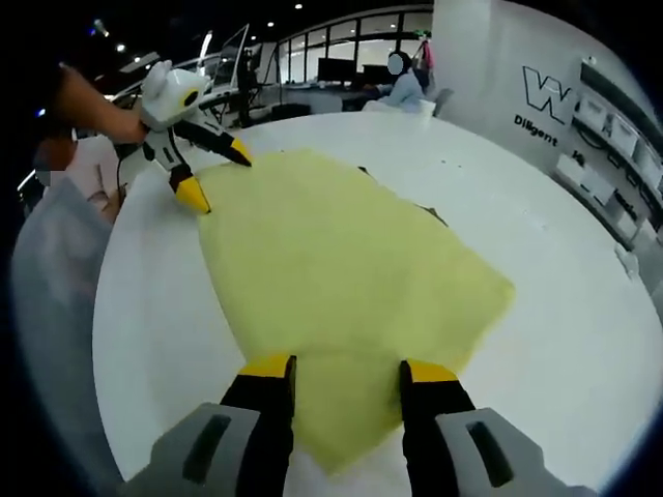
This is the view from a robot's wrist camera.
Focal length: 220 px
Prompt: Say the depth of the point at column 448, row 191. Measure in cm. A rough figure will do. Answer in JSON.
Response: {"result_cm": 28}

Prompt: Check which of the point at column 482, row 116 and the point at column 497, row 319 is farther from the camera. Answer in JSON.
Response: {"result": "point at column 482, row 116"}

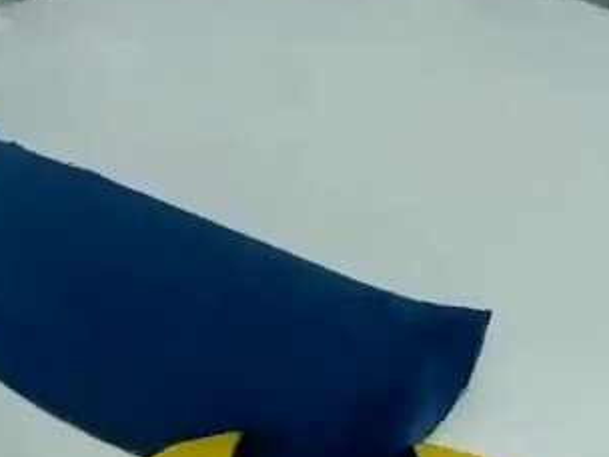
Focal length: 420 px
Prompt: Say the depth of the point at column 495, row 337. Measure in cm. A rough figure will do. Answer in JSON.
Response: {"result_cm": 15}

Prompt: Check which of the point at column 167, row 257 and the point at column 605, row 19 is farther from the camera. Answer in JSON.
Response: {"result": "point at column 605, row 19"}

